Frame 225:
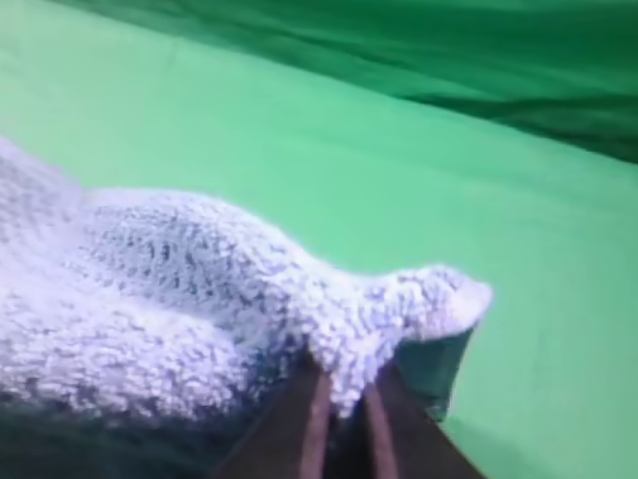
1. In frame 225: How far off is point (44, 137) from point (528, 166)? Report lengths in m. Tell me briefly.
Roughly 0.345 m in a straight line.
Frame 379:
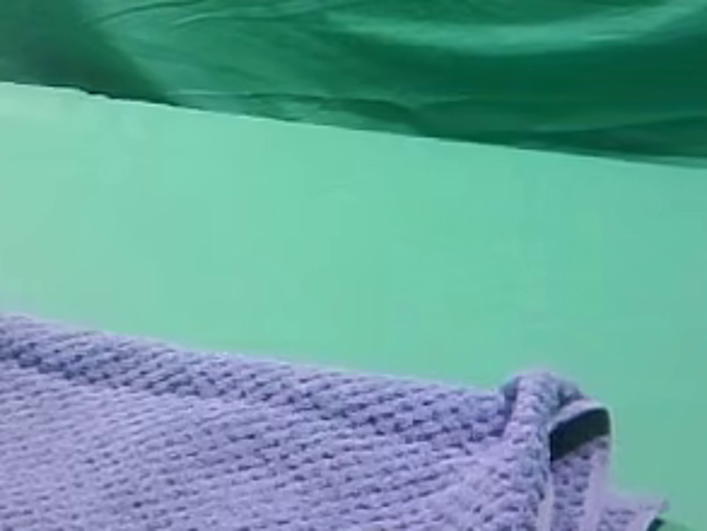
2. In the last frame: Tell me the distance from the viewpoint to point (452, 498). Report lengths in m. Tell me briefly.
It's roughly 0.495 m from the lens.
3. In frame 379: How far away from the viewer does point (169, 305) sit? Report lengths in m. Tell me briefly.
It's 0.713 m away.
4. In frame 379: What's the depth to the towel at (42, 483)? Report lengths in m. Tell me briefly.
Close to 0.526 m.
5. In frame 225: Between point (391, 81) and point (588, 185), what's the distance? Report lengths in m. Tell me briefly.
Straight line: 0.163 m.
